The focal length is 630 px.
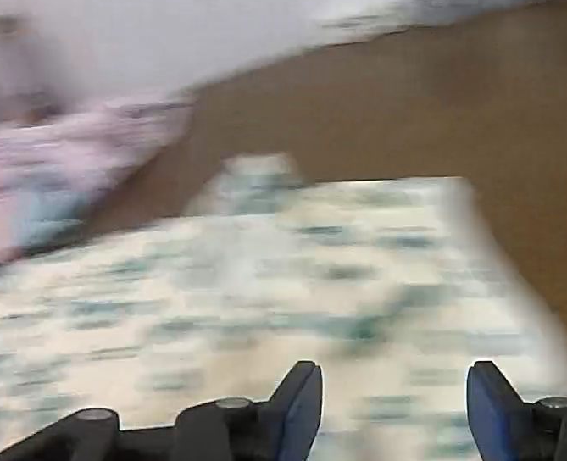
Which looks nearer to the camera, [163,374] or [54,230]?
[163,374]

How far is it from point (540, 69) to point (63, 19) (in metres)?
0.619

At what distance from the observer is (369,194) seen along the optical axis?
0.340 meters

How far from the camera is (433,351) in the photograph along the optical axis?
23.1 cm

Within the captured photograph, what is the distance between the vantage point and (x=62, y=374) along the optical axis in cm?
33.9

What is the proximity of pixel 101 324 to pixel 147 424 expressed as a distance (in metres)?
0.104

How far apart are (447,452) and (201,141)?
0.451 metres

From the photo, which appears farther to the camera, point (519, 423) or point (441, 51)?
point (441, 51)

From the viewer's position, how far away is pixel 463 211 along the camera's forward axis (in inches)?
13.10

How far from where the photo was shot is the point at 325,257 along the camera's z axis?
299 millimetres

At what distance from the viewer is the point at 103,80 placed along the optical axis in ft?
2.712

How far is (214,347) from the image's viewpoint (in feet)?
0.992

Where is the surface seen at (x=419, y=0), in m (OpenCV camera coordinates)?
(0.150, -0.265, 0.685)

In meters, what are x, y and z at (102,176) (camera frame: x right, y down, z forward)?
(-0.164, -0.047, 0.554)

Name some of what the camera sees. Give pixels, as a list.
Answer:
- cream printed cloth (245,302)

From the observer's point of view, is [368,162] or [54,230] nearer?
[368,162]

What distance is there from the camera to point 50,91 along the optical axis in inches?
30.45

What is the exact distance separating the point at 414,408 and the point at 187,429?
0.460 feet
